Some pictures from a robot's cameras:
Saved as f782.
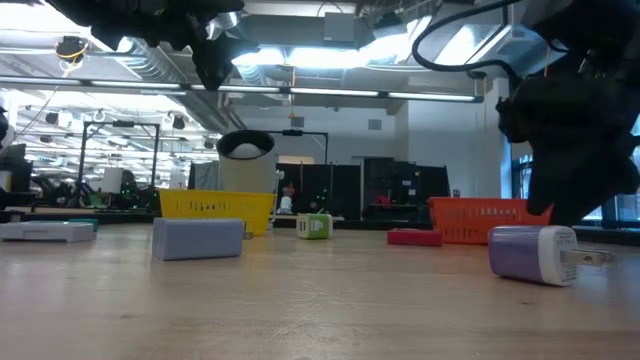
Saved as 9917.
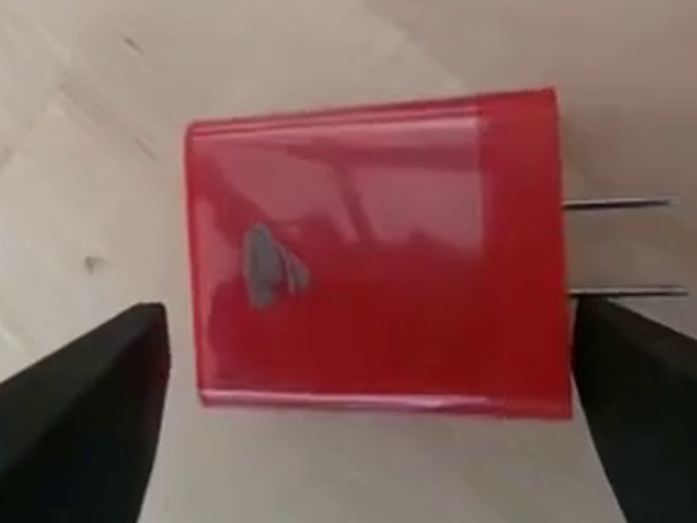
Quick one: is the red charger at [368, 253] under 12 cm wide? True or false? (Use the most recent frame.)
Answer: True
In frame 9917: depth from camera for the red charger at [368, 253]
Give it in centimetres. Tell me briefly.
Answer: Somewhere near 10.8 cm.
